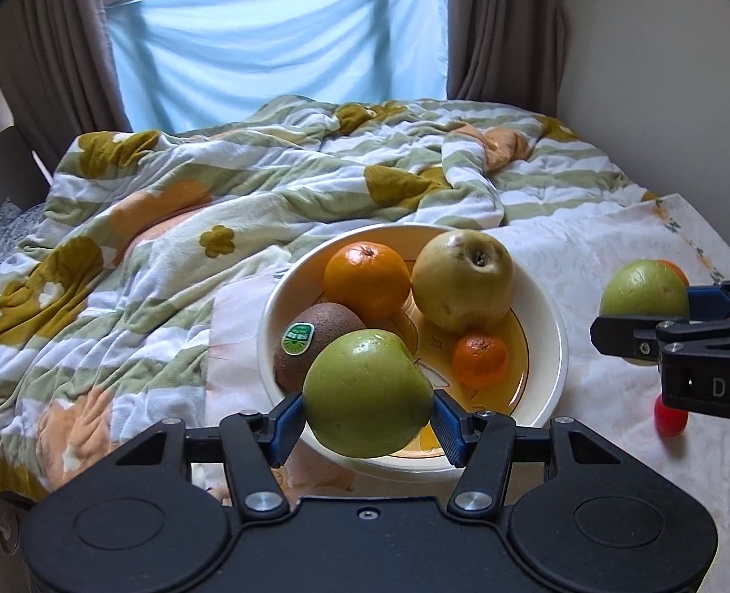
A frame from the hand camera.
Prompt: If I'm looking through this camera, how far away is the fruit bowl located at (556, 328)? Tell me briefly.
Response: The depth is 204 millimeters.

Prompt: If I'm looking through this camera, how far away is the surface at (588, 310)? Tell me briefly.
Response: The depth is 253 millimeters.

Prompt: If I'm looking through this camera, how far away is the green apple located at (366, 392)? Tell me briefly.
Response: The depth is 117 millimeters.

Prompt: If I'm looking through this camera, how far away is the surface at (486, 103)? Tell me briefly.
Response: The depth is 1104 millimeters.

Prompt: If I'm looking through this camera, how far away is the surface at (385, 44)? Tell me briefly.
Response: The depth is 1139 millimeters.

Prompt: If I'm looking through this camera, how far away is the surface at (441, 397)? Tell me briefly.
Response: The depth is 123 millimeters.

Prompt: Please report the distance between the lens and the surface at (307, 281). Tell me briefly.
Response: That's 251 millimeters.

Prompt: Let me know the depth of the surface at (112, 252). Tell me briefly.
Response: 622 millimeters.

